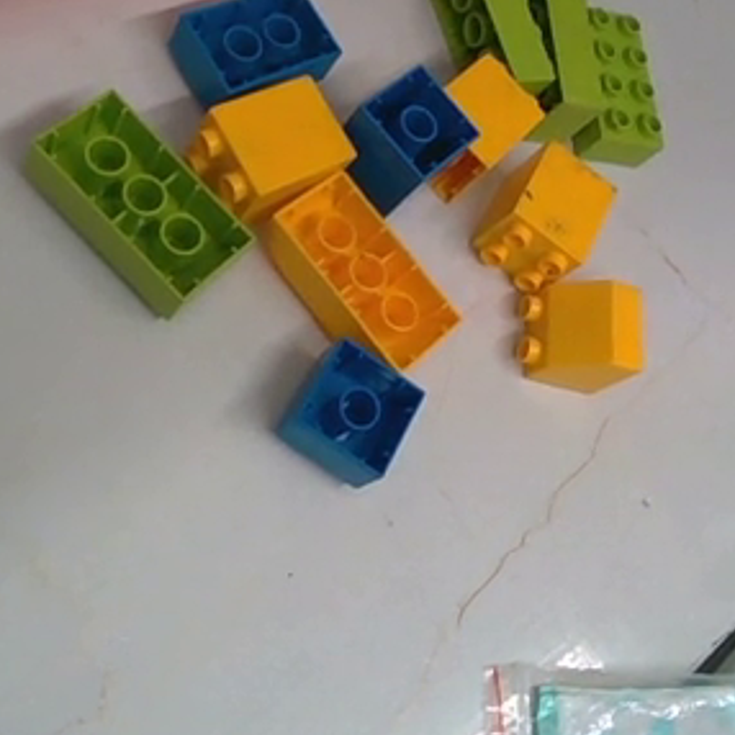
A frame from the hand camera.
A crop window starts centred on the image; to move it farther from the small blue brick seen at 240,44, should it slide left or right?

right

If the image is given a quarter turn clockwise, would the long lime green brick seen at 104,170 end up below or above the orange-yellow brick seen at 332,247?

above

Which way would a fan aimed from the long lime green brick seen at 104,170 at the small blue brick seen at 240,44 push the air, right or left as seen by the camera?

right

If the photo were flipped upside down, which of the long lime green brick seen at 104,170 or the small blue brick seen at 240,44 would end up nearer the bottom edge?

the small blue brick

